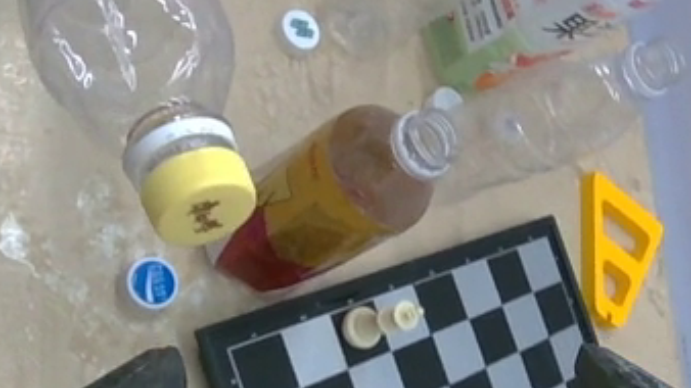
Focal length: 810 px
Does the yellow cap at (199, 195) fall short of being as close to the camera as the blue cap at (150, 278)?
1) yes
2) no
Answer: 2) no
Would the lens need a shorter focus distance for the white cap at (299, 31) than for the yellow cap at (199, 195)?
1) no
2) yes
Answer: 1) no
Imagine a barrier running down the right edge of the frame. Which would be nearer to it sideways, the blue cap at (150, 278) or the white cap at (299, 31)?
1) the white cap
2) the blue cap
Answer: 1) the white cap
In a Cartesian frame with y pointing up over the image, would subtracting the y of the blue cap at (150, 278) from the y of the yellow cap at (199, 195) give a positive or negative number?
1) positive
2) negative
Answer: 1) positive
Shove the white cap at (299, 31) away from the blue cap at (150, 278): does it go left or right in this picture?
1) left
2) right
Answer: 2) right
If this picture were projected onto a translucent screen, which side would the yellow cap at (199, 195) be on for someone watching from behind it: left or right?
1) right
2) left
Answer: 1) right
